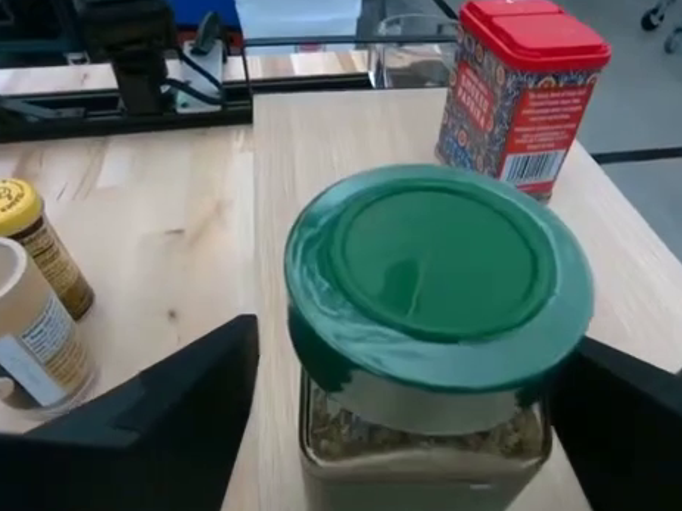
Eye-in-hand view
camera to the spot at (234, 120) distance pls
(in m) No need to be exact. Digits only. 0.56
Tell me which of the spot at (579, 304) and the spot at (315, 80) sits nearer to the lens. spot at (579, 304)
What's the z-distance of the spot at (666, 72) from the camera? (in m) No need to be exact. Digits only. 2.35
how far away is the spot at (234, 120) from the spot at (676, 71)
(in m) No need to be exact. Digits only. 2.68
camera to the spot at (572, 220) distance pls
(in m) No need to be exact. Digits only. 0.24
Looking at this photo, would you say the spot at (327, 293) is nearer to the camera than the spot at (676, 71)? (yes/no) yes
